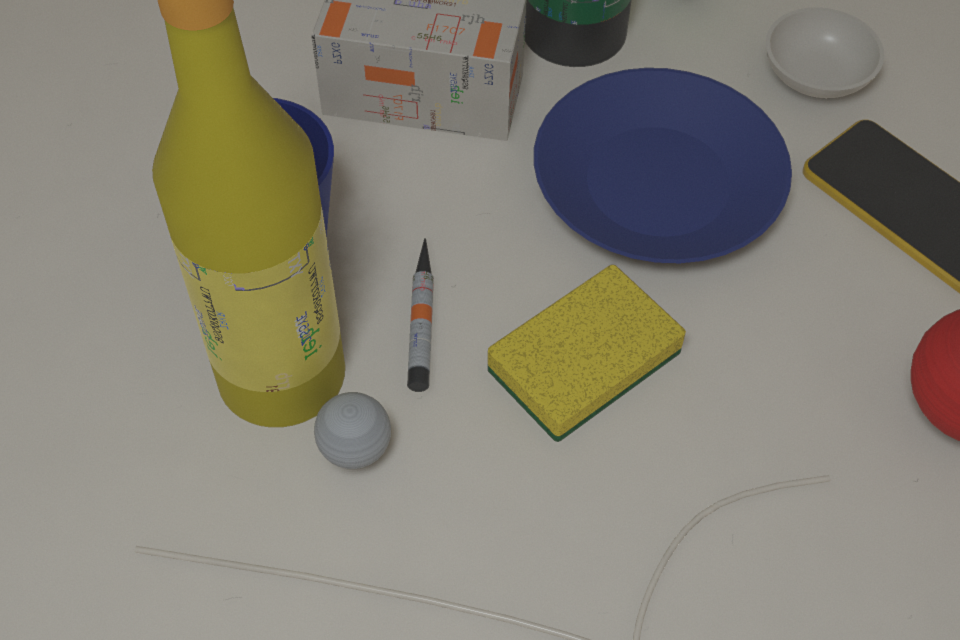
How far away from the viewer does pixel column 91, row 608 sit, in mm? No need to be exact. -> 676 mm.
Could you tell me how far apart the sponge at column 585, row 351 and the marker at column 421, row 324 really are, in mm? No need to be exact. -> 100 mm.
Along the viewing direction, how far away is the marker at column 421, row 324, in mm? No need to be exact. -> 763 mm.
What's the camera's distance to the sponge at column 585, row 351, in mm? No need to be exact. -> 740 mm.
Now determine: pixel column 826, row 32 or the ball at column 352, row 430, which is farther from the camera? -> Pixel column 826, row 32.
